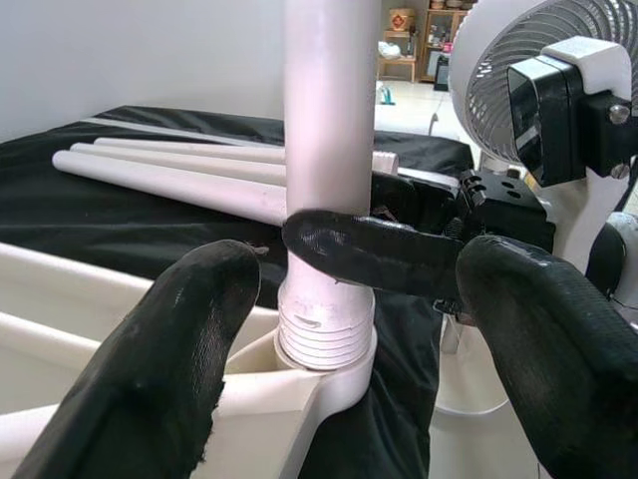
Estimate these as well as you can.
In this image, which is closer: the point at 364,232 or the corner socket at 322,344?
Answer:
The point at 364,232
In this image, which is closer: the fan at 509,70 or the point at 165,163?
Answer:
The fan at 509,70
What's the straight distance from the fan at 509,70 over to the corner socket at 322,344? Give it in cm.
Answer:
14.0 cm
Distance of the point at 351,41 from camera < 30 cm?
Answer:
Yep
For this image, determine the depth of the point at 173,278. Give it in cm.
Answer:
7.3 cm
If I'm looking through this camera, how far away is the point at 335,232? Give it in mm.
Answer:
140 mm
